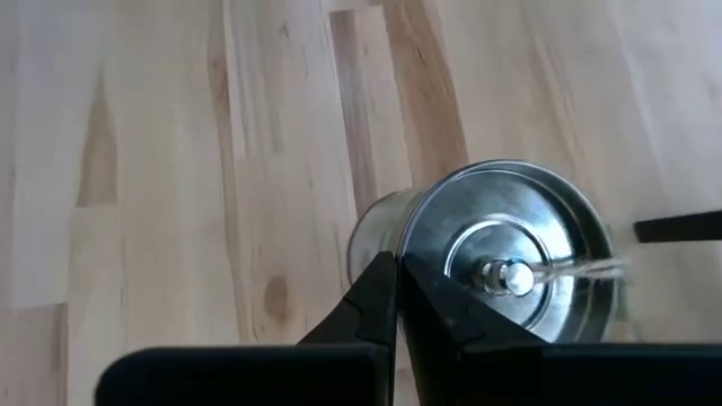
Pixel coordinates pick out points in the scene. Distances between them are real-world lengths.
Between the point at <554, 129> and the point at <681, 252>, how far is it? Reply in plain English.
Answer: The point at <681, 252> and the point at <554, 129> sit about 12.2 centimeters from each other.
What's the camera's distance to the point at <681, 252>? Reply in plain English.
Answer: From the viewpoint of this photo, the point at <681, 252> is 25.3 centimeters away.
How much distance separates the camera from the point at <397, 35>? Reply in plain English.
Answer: The point at <397, 35> has a depth from the camera of 29.7 centimeters.
